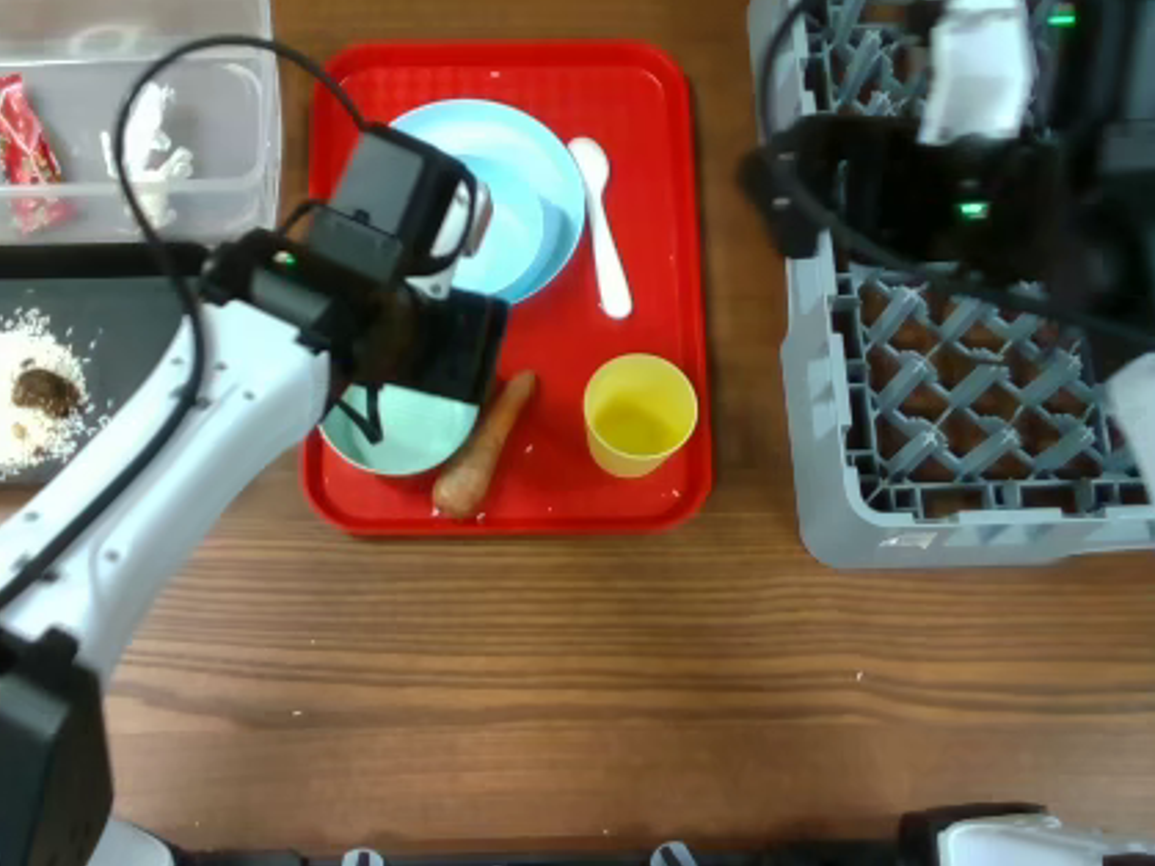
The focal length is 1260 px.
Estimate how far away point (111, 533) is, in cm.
46.1
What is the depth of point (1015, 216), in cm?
53.4
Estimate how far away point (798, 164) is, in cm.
58.8
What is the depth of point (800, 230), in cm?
60.0
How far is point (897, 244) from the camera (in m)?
0.595
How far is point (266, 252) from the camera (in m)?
0.567
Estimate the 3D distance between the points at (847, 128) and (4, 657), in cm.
42.9
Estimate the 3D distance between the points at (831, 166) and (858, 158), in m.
0.013
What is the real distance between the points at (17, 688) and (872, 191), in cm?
41.8
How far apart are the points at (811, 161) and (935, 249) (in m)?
0.072
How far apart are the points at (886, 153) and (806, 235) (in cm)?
5.3
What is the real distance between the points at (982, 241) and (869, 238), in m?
0.051
